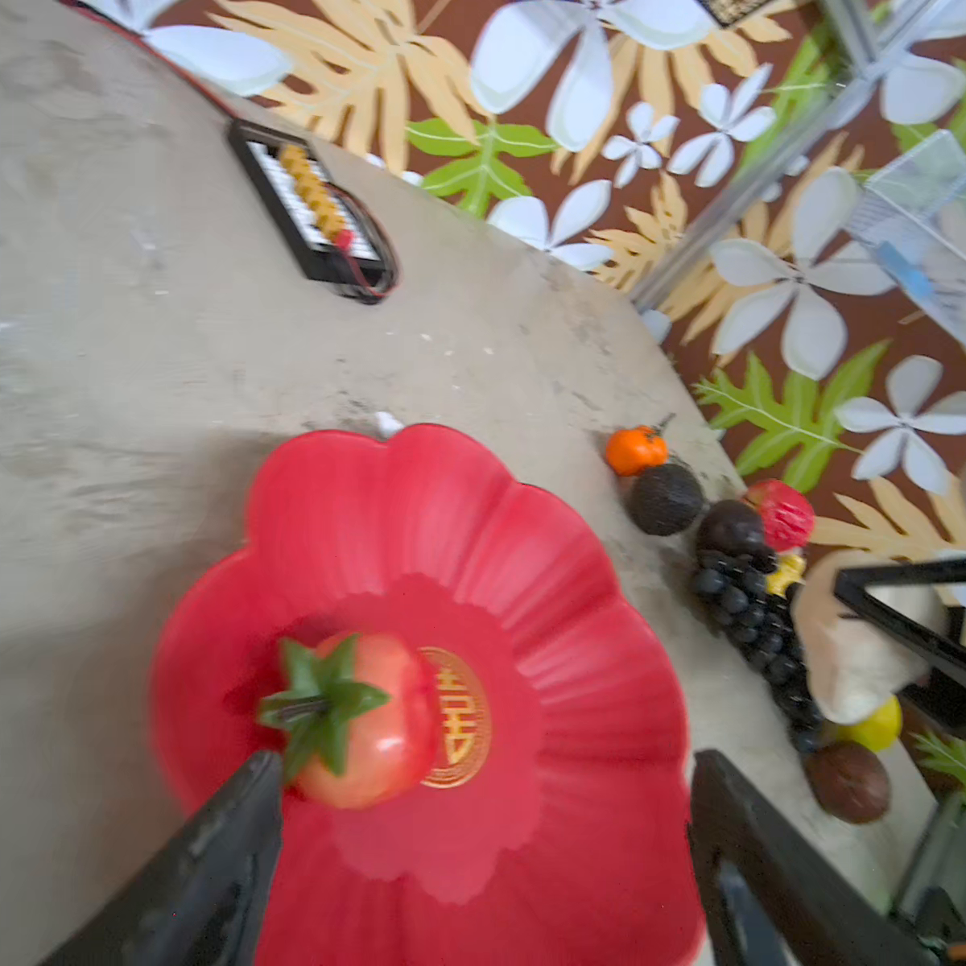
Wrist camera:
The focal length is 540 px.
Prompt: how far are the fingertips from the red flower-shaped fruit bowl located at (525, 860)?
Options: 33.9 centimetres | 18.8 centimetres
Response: 18.8 centimetres

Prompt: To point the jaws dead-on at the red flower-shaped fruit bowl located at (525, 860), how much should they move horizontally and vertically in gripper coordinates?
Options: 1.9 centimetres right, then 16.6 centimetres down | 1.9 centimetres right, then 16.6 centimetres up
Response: 1.9 centimetres right, then 16.6 centimetres down

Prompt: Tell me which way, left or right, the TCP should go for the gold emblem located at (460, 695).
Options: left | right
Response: left

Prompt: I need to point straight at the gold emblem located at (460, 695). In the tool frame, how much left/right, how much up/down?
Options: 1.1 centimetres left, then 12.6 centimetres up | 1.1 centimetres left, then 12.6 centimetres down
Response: 1.1 centimetres left, then 12.6 centimetres down

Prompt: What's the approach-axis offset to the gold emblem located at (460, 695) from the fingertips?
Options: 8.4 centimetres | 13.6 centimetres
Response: 13.6 centimetres

